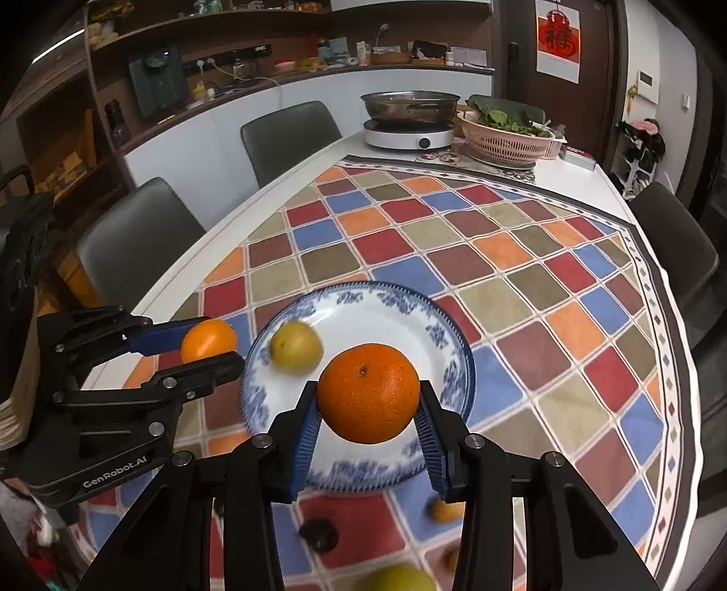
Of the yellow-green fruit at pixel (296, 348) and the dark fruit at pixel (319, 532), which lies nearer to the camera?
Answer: the dark fruit
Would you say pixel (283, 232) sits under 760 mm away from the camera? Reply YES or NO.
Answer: YES
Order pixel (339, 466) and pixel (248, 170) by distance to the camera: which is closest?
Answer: pixel (339, 466)
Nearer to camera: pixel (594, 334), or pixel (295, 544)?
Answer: pixel (295, 544)
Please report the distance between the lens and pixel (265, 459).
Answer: 68 mm
